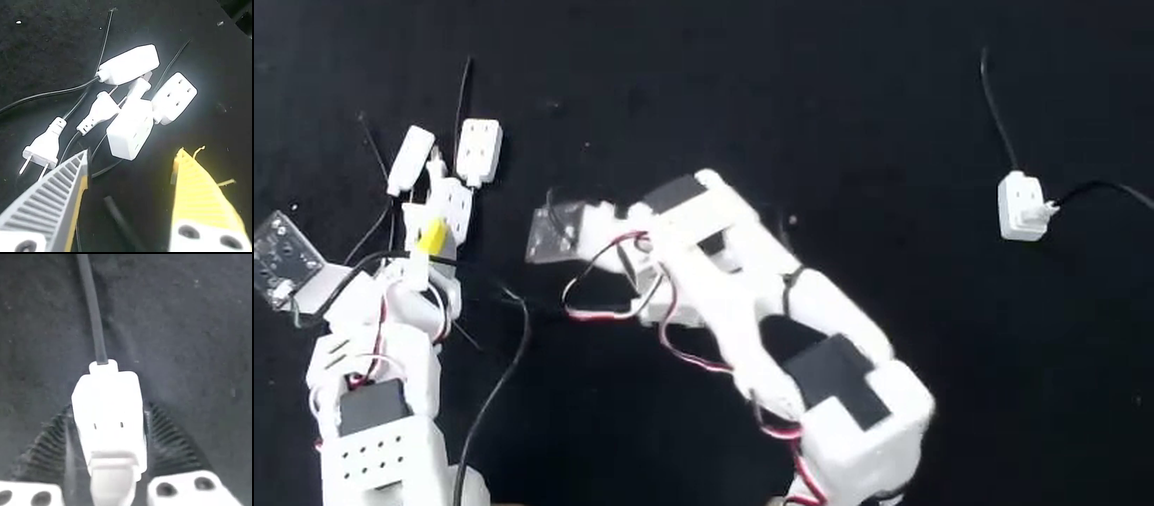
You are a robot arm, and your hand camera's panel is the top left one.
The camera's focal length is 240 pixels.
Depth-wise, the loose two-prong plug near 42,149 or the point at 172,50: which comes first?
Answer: loose two-prong plug near 42,149
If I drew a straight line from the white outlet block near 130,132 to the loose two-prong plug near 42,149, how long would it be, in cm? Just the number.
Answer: 6
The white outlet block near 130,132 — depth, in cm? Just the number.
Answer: 18
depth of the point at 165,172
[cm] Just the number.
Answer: 22
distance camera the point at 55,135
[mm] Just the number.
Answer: 178
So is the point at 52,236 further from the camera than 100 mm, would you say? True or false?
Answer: false
